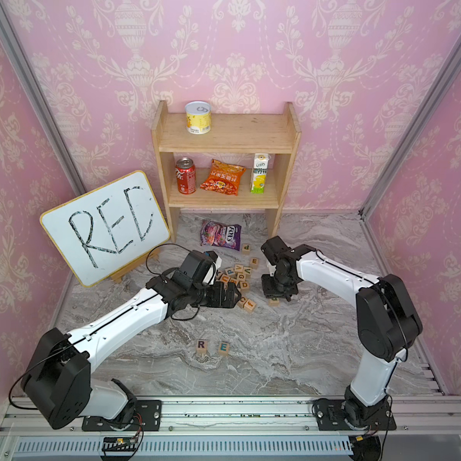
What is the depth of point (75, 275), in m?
0.913
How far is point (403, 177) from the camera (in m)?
1.034
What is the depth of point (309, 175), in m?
1.114
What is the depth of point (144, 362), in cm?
84.3
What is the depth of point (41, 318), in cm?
92.6
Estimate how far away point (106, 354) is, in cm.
47.5
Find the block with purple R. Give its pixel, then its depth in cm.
(202, 346), 84.4 cm
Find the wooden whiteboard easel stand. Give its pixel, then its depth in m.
(117, 278), 0.976 m
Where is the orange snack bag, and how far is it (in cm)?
(226, 178), 98.2 cm
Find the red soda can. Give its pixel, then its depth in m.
(185, 169), 0.910 m
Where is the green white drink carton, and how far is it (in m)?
(260, 166), 0.910 m
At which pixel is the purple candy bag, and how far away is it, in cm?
(213, 233), 110.5 cm
